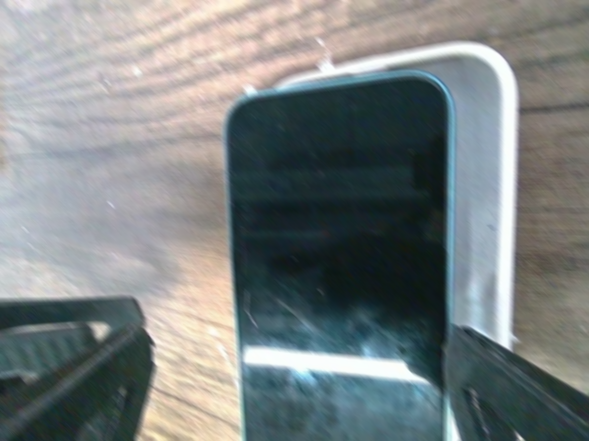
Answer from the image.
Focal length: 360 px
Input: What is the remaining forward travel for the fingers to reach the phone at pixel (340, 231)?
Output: approximately 2.5 cm
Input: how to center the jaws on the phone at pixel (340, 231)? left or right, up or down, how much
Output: 1.3 cm right / 2.3 cm up
